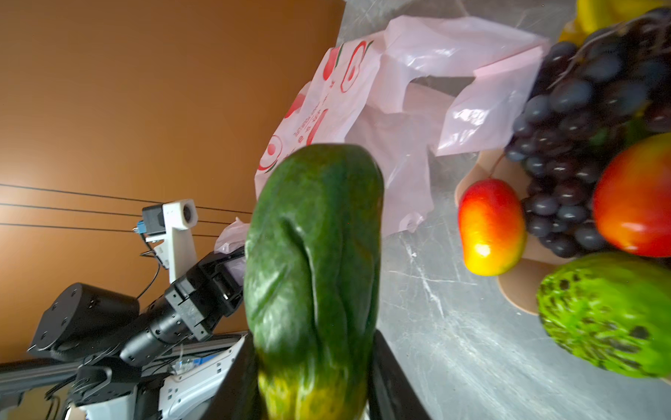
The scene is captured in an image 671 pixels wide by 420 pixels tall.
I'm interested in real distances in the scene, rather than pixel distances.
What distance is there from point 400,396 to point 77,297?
31.8cm

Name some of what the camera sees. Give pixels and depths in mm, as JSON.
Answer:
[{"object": "beige plate", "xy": [518, 292], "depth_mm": 231}, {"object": "green-orange papaya", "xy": [312, 254], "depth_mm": 70}]

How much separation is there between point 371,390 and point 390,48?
26.7cm

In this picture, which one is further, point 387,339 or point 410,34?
point 387,339

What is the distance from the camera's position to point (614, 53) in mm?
156

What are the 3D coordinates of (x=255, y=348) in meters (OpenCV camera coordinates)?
(-0.026, 0.041, 0.081)

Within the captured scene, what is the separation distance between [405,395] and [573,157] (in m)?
0.227

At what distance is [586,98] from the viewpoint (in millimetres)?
151

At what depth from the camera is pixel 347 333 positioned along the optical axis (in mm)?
74

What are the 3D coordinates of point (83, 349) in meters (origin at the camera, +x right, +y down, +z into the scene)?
(-0.247, 0.127, 0.235)

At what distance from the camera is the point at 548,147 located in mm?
183

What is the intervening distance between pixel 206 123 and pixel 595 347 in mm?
689

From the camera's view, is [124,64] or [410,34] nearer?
[410,34]

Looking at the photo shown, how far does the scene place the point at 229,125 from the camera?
24.19 inches

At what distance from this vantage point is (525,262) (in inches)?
9.70

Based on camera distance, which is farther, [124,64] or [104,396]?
[124,64]

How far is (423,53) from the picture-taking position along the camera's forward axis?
23.5 centimetres

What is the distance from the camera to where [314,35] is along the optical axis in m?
0.664
